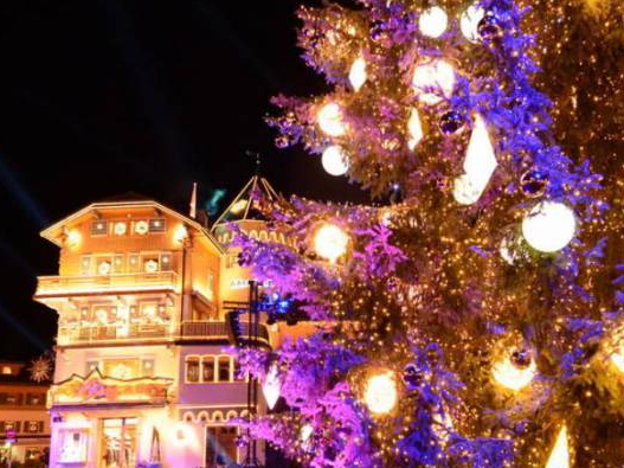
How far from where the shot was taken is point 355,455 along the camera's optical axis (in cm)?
681

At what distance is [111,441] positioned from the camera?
35.5m

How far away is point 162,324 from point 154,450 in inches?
302

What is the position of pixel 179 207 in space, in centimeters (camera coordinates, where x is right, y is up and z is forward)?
(-917, 166, 4315)

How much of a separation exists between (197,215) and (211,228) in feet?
4.75

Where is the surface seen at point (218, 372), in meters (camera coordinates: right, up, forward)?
(-5.66, -8.63, 36.07)

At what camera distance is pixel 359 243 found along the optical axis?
26.5 ft

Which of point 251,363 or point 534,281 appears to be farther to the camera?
point 251,363

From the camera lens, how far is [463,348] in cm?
730

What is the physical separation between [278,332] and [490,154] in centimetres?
3208

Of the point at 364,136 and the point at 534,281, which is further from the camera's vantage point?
the point at 364,136

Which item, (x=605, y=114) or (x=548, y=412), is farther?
(x=605, y=114)

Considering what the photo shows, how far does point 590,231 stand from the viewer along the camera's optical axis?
6106 millimetres

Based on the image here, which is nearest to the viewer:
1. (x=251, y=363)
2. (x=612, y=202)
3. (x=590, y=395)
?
(x=590, y=395)

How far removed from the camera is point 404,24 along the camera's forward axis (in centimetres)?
786

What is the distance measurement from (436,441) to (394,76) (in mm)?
4956

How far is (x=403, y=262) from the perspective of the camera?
774cm

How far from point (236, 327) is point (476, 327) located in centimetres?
1208

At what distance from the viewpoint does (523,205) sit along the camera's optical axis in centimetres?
544

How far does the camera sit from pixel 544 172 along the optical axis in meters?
5.27

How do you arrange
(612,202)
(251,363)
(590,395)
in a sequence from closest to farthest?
(590,395) → (612,202) → (251,363)

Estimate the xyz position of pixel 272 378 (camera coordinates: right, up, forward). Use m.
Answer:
(-0.49, -1.91, 7.58)

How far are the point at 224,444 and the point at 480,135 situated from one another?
33.8 metres
